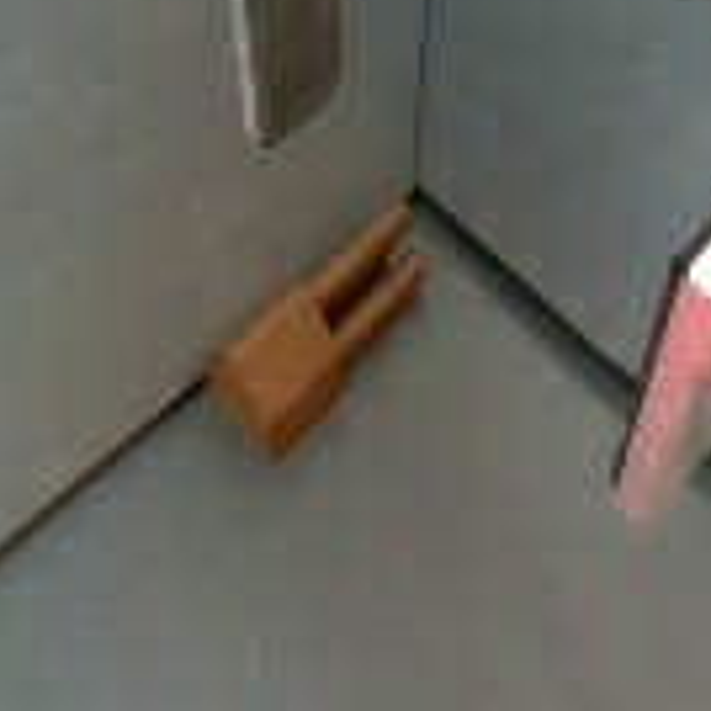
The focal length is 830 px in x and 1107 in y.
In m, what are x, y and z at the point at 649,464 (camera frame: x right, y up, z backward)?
(0.044, -0.012, -0.121)

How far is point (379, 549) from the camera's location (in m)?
0.32

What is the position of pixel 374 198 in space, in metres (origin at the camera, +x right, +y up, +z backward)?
(0.009, 0.056, -0.402)

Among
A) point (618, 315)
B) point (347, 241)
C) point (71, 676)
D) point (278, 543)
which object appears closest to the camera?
point (71, 676)

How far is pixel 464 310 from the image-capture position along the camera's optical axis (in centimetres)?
38.4

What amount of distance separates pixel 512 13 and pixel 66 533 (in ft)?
0.86

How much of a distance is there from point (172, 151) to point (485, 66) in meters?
0.15

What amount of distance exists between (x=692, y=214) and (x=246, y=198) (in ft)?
0.62

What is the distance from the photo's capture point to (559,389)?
0.36 m

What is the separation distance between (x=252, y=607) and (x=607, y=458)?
152 millimetres

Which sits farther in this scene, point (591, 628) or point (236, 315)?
point (236, 315)

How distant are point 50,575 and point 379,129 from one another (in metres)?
0.21

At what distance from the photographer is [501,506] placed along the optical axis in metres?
0.33

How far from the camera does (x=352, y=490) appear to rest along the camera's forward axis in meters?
0.34

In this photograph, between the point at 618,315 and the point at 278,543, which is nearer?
the point at 278,543

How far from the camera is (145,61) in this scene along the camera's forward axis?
13.73 inches

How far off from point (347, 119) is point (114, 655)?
20.6 centimetres

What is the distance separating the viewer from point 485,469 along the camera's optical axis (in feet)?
1.11

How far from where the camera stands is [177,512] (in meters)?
0.33

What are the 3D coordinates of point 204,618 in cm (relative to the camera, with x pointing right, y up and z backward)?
(-5.6, -7.4, -31.0)

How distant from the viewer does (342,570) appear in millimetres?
318

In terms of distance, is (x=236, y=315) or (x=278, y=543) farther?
(x=236, y=315)

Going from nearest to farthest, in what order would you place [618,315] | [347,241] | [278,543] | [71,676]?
[71,676]
[278,543]
[618,315]
[347,241]
